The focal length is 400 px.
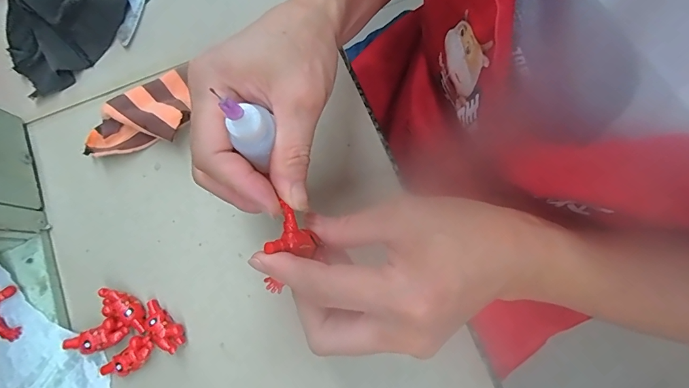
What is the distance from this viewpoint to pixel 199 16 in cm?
35.1

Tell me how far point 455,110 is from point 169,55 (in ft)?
0.818

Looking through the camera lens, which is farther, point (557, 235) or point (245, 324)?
point (245, 324)

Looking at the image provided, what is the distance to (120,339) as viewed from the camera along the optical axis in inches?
11.17

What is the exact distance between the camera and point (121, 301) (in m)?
0.283

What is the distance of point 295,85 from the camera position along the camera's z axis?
0.189 metres

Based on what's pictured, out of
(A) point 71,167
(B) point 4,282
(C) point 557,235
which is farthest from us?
(A) point 71,167

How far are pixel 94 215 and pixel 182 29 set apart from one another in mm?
179

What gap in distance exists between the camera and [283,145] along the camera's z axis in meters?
0.192

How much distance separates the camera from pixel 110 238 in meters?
0.307

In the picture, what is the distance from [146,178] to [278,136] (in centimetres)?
17.8

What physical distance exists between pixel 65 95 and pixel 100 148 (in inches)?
2.64

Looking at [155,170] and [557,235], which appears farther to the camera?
[155,170]

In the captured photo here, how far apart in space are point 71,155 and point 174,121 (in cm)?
10.0

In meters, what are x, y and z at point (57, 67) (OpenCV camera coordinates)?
(-0.241, -0.106, 0.318)

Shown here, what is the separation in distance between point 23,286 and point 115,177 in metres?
0.099

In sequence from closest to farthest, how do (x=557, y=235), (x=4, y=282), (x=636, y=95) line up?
(x=636, y=95) → (x=557, y=235) → (x=4, y=282)

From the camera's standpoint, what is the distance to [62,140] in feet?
1.053

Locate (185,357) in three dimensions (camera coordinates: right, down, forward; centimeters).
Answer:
(-11.4, 11.7, 28.8)

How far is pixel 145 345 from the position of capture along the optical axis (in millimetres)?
278

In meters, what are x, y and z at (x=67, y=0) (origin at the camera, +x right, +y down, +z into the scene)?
(-0.226, -0.157, 0.305)

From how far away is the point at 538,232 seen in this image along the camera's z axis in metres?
0.206
